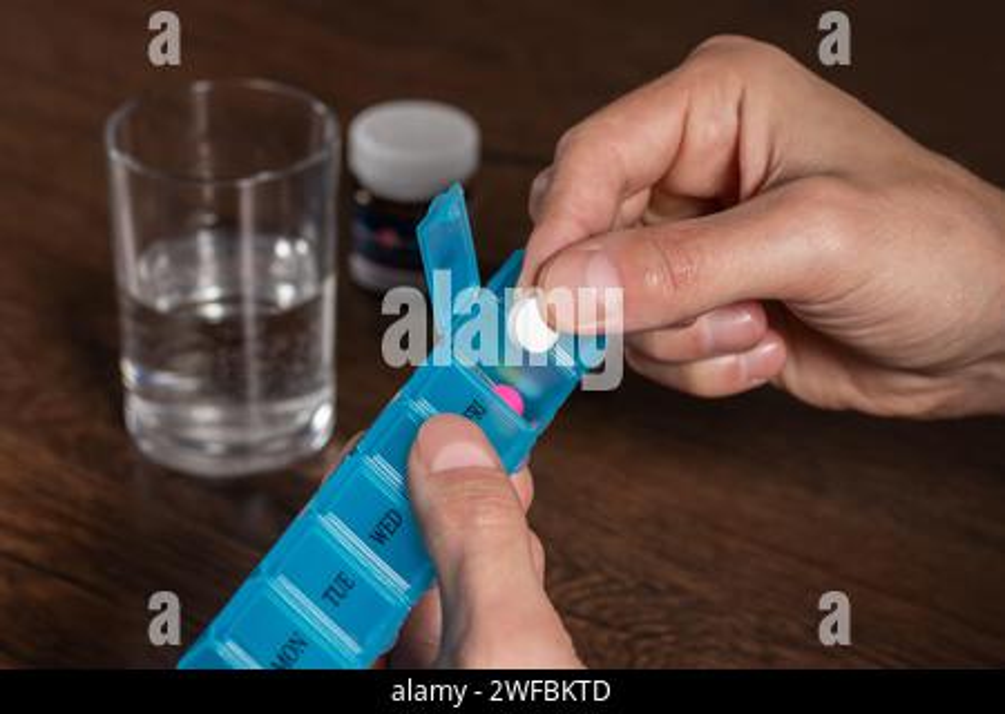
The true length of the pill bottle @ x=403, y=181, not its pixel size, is 58 mm.
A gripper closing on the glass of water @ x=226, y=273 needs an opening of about 59 mm.
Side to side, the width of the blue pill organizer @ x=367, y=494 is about 32 mm.
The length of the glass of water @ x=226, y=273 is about 107 mm.
